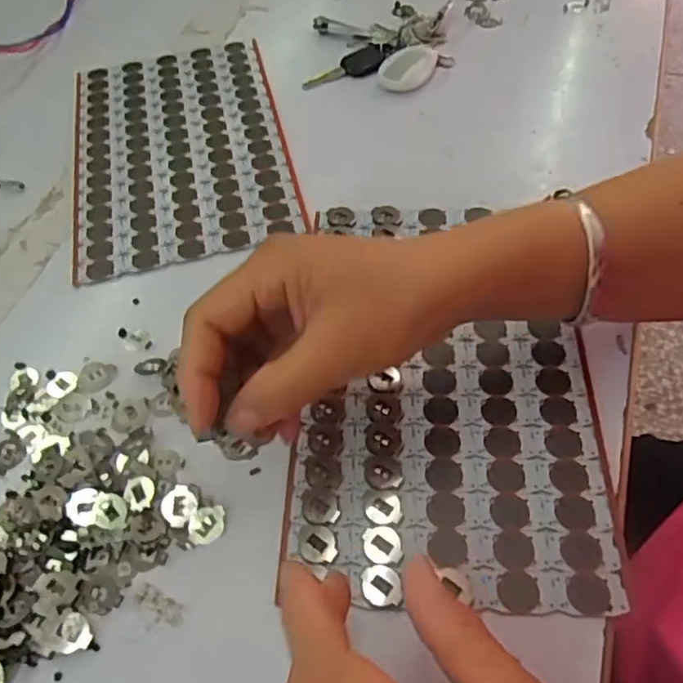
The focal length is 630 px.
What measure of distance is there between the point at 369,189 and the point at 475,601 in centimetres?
27.0

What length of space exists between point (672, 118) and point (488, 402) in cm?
165.2

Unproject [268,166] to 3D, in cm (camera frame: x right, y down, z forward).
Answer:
(-5.3, -12.7, 46.1)

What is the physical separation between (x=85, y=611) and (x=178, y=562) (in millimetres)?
45

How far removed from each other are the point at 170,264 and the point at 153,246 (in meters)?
0.024

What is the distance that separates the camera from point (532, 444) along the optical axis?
0.320 metres

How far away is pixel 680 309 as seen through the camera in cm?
31.8

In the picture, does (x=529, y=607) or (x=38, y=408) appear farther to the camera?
(x=38, y=408)

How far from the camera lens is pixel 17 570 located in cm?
29.7

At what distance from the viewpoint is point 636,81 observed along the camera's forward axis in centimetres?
48.7

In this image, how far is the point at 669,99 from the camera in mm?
1682

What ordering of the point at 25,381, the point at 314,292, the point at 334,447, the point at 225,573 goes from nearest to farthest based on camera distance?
1. the point at 314,292
2. the point at 225,573
3. the point at 334,447
4. the point at 25,381

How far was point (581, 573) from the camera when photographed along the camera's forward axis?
0.283m

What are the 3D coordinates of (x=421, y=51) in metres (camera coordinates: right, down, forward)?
(0.063, -0.228, 0.498)

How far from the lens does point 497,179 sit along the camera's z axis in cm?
43.5

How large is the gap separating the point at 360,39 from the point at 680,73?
5.019ft

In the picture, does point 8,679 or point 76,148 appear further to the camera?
point 76,148

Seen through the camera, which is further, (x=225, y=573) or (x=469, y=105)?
(x=469, y=105)

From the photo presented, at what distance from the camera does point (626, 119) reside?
18.16 inches

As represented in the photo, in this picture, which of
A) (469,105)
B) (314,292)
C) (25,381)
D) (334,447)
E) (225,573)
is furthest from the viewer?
(469,105)

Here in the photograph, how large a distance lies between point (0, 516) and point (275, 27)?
46.5 centimetres

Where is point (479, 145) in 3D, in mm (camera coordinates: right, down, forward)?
(98, -139, 449)

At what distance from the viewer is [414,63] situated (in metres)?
0.496
